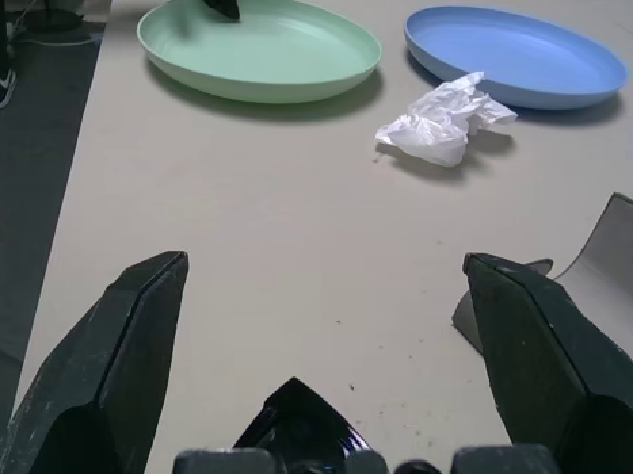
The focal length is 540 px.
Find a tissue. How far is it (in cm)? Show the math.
Pixel: (433, 133)
Endpoints: (422, 97), (464, 151)
Span in the image = √((464 − 422)² + (151 − 97)²) = 68 px
Actual span ≈ 4.4 cm
Distance = focal length × actual span ÷ span in the image = 540 × 4.4 ÷ 68 = 34.9 cm
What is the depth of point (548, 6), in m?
0.67
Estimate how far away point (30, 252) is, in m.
1.25
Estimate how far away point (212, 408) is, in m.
0.19
